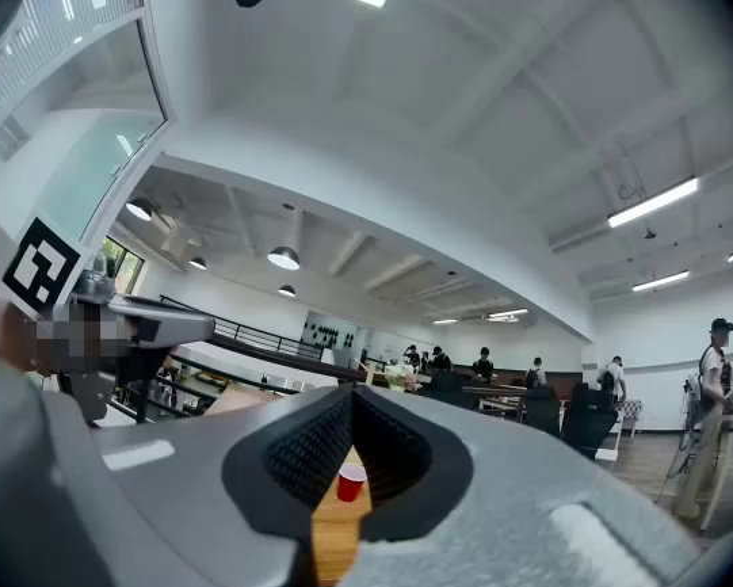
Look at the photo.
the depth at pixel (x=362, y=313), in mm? 7320mm
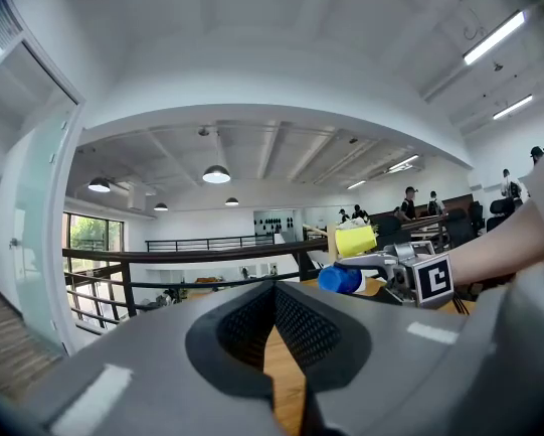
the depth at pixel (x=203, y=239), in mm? 6311mm
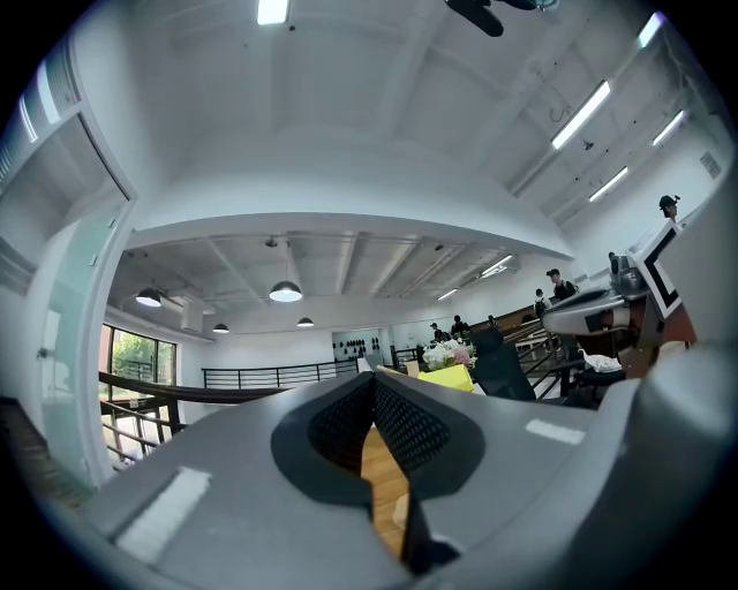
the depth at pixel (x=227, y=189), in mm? 1087mm
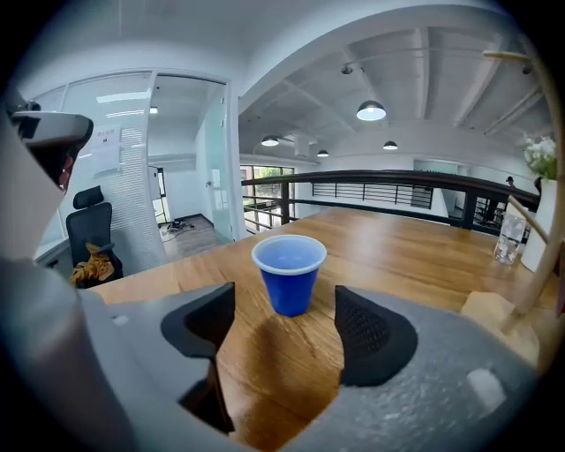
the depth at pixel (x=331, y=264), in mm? 221mm
